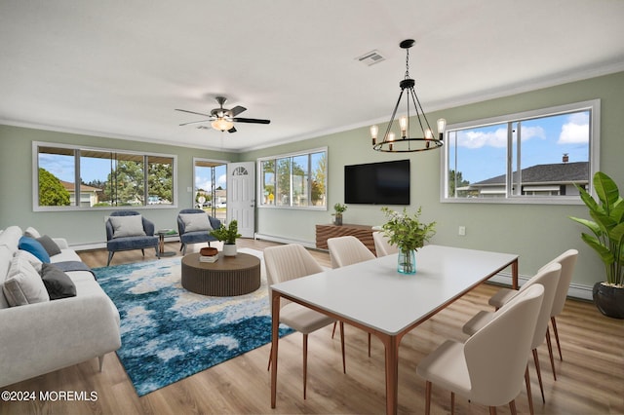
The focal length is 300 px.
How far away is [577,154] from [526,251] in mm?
1292

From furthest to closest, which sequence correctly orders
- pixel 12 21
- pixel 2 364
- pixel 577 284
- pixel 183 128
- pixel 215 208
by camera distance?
pixel 215 208
pixel 183 128
pixel 577 284
pixel 12 21
pixel 2 364

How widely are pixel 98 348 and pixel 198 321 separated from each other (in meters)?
0.98

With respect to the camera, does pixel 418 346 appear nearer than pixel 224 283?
Yes

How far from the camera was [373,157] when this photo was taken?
18.0 feet

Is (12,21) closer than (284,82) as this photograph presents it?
Yes

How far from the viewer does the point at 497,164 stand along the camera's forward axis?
13.6 ft

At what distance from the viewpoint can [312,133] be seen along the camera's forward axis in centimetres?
655

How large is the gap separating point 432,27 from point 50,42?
11.1 feet

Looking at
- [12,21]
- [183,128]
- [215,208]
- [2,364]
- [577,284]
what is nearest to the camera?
[2,364]

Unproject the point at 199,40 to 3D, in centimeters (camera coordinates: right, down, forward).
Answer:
(-101, -150, 270)

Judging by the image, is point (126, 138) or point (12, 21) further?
point (126, 138)

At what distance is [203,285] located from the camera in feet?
11.7

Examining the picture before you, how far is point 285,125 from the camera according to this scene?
587 centimetres

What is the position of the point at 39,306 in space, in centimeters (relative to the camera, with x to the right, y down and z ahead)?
(-156, 56, 172)

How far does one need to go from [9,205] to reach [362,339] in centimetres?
684

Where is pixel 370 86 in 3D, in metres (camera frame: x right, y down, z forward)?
(0.74, -1.54, 3.82)

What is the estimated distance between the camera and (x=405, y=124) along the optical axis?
2.64 metres

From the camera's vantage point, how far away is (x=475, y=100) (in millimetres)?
4215

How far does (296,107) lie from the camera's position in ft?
15.6

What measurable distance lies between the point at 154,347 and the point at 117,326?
0.47 m

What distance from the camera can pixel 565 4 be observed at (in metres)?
2.21

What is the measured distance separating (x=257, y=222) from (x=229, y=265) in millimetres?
4575
